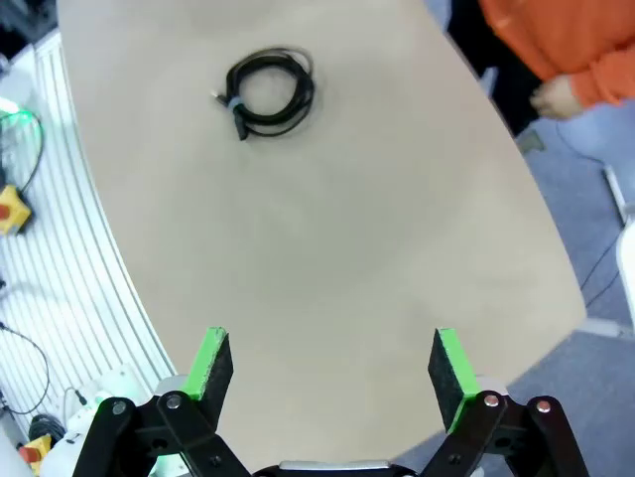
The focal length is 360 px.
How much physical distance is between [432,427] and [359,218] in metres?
0.320

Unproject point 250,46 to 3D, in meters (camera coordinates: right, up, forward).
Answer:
(-0.105, 0.302, 0.483)

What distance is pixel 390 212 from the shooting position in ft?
1.560

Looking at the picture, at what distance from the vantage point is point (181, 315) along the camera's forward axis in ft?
1.493

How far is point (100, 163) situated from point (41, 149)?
0.328 metres

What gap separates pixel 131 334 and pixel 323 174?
0.453 m

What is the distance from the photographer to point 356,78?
486mm

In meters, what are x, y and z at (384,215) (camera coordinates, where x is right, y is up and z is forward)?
(0.087, 0.040, 0.475)

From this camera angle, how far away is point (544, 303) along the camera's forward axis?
47.7 cm

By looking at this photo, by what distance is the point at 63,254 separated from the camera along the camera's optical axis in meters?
0.595

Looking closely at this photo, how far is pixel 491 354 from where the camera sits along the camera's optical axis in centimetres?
46.9

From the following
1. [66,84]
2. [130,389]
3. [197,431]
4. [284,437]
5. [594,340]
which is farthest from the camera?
[594,340]

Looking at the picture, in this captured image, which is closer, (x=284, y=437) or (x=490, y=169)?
(x=284, y=437)

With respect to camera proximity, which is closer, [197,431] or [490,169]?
[197,431]

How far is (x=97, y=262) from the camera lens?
59.6cm

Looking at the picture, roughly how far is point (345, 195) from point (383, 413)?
305 mm

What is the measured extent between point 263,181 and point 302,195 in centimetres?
5.5

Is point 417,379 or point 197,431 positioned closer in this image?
point 197,431

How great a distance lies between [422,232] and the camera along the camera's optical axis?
1.560 ft

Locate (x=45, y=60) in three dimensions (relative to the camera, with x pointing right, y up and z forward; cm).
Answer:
(-68.8, 46.4, 62.2)

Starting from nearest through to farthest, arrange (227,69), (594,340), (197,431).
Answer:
1. (197,431)
2. (227,69)
3. (594,340)

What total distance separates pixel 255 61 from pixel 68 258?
0.517m

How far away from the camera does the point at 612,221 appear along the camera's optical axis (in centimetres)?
144.0
